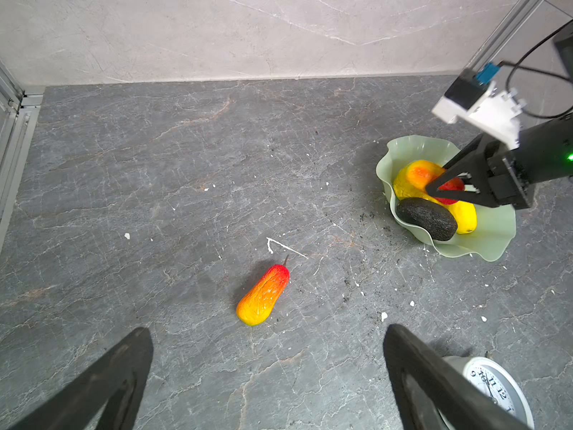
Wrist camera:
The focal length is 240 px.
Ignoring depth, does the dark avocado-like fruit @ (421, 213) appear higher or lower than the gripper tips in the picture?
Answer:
higher
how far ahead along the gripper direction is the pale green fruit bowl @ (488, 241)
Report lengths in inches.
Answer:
around 9.5 in
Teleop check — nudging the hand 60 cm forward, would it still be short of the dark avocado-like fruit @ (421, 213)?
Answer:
no
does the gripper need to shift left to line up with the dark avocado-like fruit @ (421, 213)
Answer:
no
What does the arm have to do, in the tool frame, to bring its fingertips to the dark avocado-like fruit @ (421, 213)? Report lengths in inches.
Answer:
9.6 in to the right, 3.6 in down, 10.7 in forward
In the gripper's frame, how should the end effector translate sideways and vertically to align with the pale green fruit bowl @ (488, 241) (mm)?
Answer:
338 mm to the right, 123 mm down
